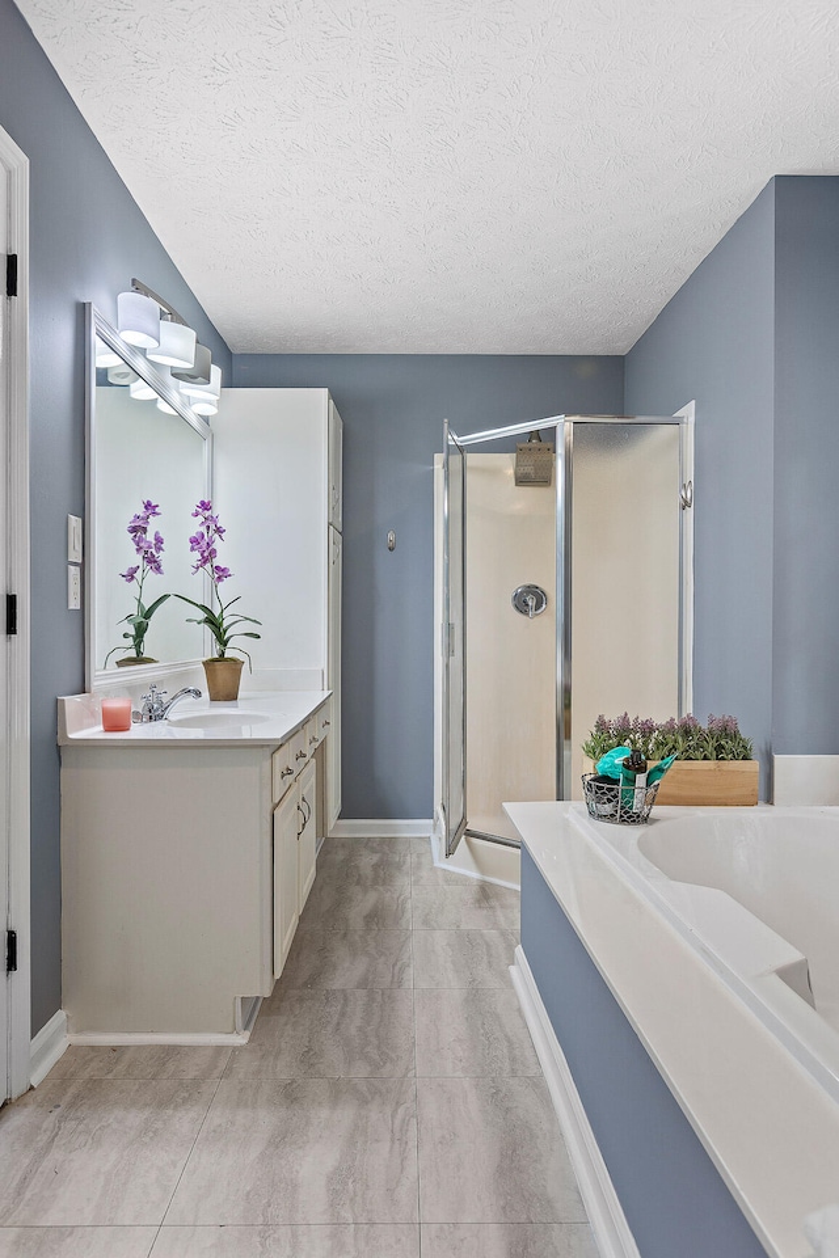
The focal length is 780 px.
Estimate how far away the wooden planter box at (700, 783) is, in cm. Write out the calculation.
Edge pixels: (661, 783), (758, 783)
Physical size ≈ 28.5 cm
Size in the image = 758 - 661 = 97 px
Depth = focal length × physical size / size in the image = 780 × 28.5 / 97 = 229.2 cm
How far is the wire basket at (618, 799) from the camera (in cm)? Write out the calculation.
Edge pixels: (581, 788), (655, 802)
Physical size ≈ 18.8 cm
Size in the image = √((655 - 581)² + (802 - 788)²) = 75 px
Depth = focal length × physical size / size in the image = 780 × 18.8 / 75 = 195.5 cm
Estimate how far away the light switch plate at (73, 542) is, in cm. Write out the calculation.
Edge pixels: (75, 515), (74, 564)
Physical size ≈ 12.9 cm
Size in the image = √((75 - 74)² + (564 - 515)²) = 49 px
Depth = focal length × physical size / size in the image = 780 × 12.9 / 49 = 205.3 cm
